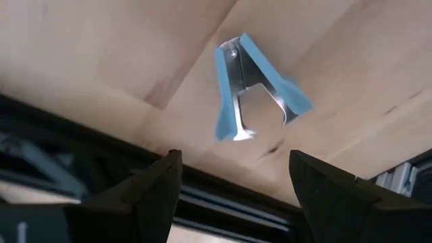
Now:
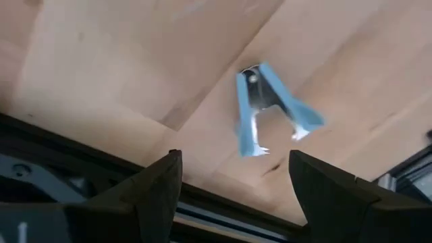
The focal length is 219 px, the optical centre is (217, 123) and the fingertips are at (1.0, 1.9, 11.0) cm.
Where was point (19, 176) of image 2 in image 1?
[8, 151]
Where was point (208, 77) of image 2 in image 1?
[186, 51]
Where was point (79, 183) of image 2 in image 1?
[69, 160]
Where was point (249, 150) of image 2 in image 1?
[231, 134]
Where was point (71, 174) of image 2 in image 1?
[60, 149]
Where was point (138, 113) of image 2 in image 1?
[121, 91]
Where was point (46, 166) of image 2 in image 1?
[34, 142]
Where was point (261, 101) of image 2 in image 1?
[244, 79]
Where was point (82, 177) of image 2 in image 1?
[71, 153]
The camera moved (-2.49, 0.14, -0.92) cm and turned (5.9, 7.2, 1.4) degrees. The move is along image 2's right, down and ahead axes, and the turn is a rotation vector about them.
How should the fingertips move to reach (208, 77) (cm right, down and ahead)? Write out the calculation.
In image 1: (186, 51)
Lens distortion: small
Without the rotation = (186, 51) rotated by (-5.9, -7.2, -1.4) degrees = (157, 75)
Parallax in x = 157 - 208 = -51 px
Pixels from centre = 157 - 217 = -60 px
Depth = (focal length * move right - pixels from centre * move ahead) / parallax = (219 * (-2.49) - (-60) * (-0.92)) / (-51) = (-545.31 - 55.2) / (-51) = -600.51 / (-51) = 11.8 cm
Right of the camera = (x - centre x) * depth / focal length = (208 - 217) * 11.8 / 219 = -0.5 cm
Down from the camera = (y - centre y) * depth / focal length = (77 - 123) * 11.8 / 219 = -2.5 cm
Offset = (right, down, depth) - fingertips = (-0.5, -2.5, 11.8) - (1.0, 1.9, 11.0) = (-1.5, -4.4, 0.8) cm
Between the fingers? no
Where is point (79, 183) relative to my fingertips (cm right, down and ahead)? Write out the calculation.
In image 1: (69, 160)
Lens distortion: small
Without the rotation = (69, 160) rotated by (-5.9, -7.2, -1.4) degrees = (22, 193)
Parallax in x = 22 - 79 = -57 px
Pixels from centre = 22 - 217 = -195 px
Depth = (focal length * move right - pixels from centre * move ahead) / parallax = (219 * (-2.49) - (-195) * (-0.92)) / (-57) = (-545.31 - 179.4) / (-57) = -724.71 / (-57) = 12.7 cm
Right of the camera = (x - centre x) * depth / focal length = (79 - 217) * 12.7 / 219 = -8.0 cm
Down from the camera = (y - centre y) * depth / focal length = (183 - 123) * 12.7 / 219 = 3.5 cm
Offset = (right, down, depth) - fingertips = (-8.0, 3.5, 12.7) - (1.0, 1.9, 11.0) = (-9.0, 1.6, 1.7) cm
Between the fingers? no
